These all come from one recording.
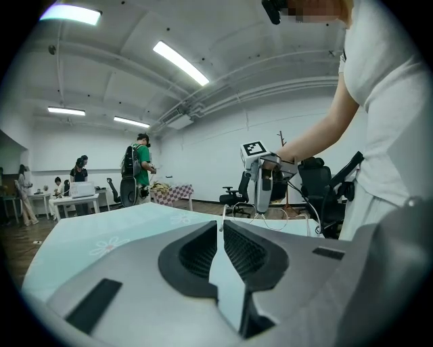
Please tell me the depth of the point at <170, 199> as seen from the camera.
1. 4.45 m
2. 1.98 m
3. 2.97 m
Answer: 2
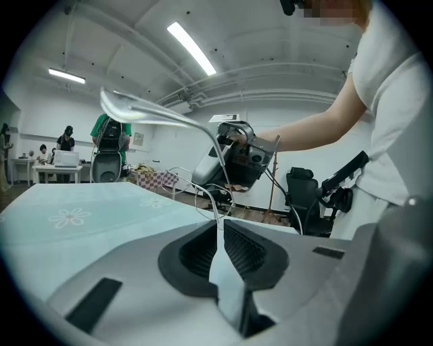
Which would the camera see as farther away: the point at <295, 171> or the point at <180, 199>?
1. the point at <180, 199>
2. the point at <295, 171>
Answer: 1
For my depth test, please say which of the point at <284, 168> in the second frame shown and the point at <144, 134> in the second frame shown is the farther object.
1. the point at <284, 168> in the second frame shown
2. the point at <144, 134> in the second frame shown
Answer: 2
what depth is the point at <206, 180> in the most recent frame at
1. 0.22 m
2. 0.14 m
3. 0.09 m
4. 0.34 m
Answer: 2
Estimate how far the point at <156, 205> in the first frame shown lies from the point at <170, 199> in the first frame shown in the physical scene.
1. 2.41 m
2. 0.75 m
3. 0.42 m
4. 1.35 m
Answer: 4
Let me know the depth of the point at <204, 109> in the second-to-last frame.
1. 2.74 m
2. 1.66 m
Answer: 1
